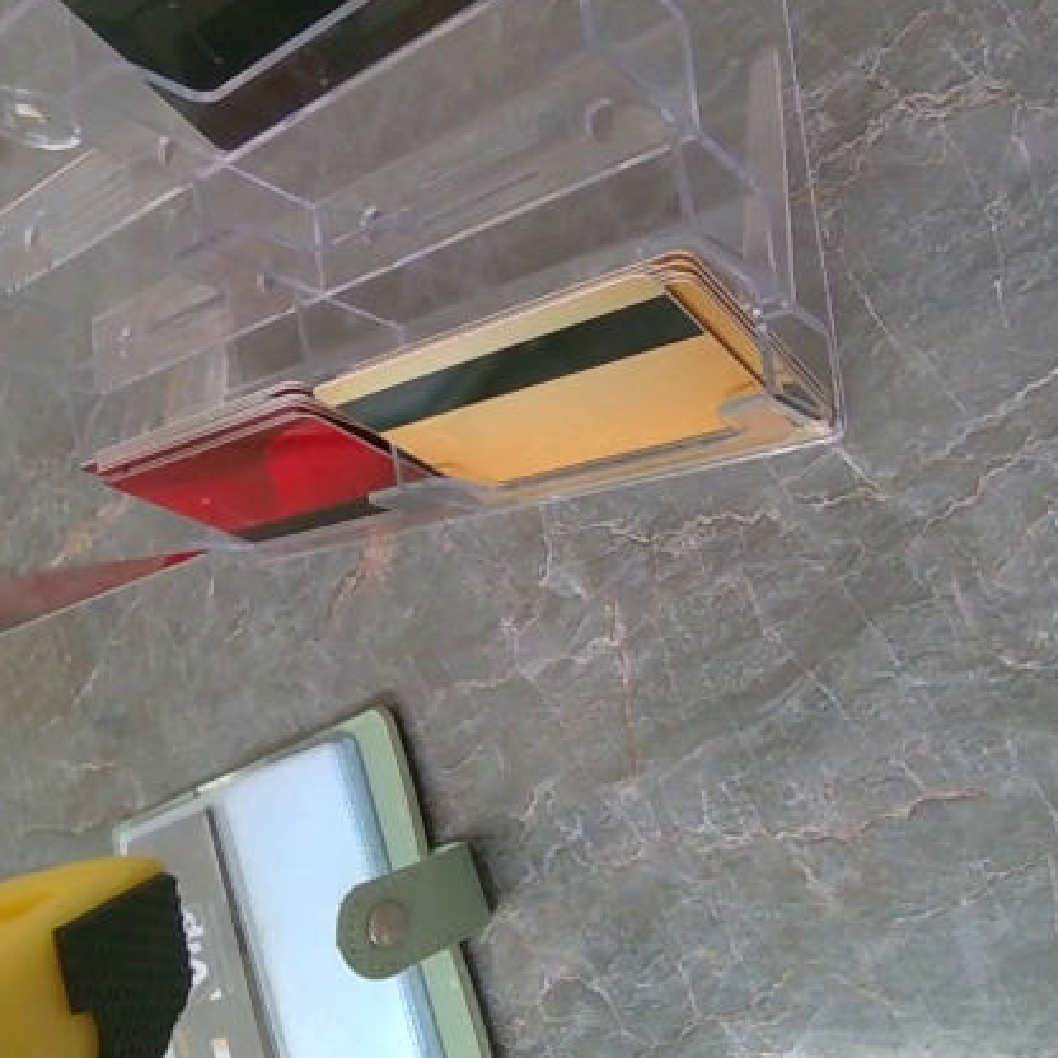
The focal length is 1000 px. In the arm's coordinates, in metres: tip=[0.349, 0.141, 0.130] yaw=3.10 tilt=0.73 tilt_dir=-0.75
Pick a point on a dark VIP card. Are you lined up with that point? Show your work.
Dark VIP card: pixel (222, 1051)
Where the gripper would land if it went straight down: (1015, 712)
Error right in the picture ≈ -0.243 m
Error up in the picture ≈ -0.133 m
Picture right, in the arm's axes = (cos(yaw), sin(yaw)) = (cos(3.10), sin(3.10)) = (-0.999, 0.042)
Picture up, in the arm's axes = (-sin(yaw), cos(yaw)) = (-0.042, -0.999)
Move = error right × picture right + error up × picture up = -0.243 × (-0.999, 0.042) + (-0.133) × (-0.042, -0.999) = (0.248, 0.123) m
New position = tip + move = (0.349, 0.141) + (0.248, 0.123) = (0.597, 0.264) m
Distance to move = √(0.248² + 0.123²) = 0.277 m
Lined up (within 0.02 m)? 0.277 ≥ 0.02, so no
